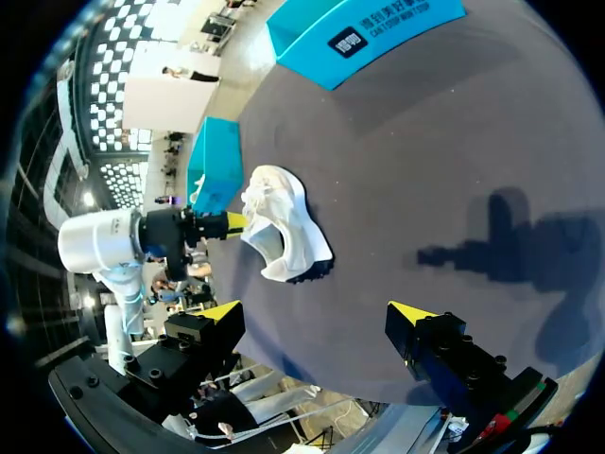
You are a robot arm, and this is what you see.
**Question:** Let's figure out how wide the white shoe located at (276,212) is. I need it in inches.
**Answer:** 5.6

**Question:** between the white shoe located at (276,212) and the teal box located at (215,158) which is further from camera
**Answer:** teal box

